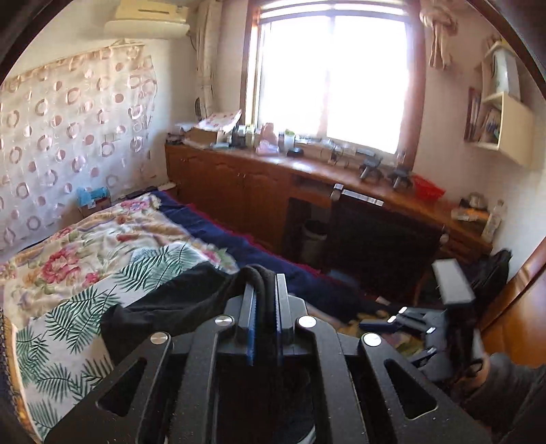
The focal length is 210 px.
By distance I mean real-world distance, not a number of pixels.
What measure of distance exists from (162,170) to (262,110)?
1.18m

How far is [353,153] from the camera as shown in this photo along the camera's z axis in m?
1.31

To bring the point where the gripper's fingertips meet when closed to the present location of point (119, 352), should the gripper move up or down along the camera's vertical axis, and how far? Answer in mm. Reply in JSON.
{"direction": "down", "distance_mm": 145}

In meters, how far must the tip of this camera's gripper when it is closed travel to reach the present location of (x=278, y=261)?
0.72

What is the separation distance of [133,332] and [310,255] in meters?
1.50

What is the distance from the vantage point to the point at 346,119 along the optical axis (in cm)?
133.5

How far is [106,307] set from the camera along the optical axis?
0.29m

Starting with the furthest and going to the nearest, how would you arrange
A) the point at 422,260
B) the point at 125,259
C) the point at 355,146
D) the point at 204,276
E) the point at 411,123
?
the point at 355,146
the point at 411,123
the point at 125,259
the point at 422,260
the point at 204,276

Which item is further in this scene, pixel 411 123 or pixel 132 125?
pixel 132 125

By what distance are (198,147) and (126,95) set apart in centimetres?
92.0

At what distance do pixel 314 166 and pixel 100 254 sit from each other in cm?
133.2

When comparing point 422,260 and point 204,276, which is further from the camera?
point 422,260

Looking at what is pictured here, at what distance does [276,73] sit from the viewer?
1.45 metres

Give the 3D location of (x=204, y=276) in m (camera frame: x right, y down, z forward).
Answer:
(-0.118, 0.086, 0.377)

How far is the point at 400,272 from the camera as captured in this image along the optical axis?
703 mm

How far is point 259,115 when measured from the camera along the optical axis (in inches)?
67.34

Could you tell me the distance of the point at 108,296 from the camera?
313 millimetres

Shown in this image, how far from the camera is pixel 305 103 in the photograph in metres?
1.44

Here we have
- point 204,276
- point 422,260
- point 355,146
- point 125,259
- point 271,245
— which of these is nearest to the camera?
point 204,276

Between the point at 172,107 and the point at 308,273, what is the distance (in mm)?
2056

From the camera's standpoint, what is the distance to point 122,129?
141.9 cm

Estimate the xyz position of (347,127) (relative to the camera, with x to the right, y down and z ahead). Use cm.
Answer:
(58.2, -75.3, 136.0)

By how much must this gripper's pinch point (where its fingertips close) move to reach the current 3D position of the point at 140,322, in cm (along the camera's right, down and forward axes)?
(-19.6, 10.7, 12.8)

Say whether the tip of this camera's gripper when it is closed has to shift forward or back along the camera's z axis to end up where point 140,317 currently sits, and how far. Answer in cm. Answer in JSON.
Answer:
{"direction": "forward", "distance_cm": 14.1}

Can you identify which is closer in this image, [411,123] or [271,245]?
[411,123]

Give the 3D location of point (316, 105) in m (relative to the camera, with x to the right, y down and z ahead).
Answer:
(0.368, -0.960, 1.405)

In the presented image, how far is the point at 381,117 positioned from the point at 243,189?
3.761 ft
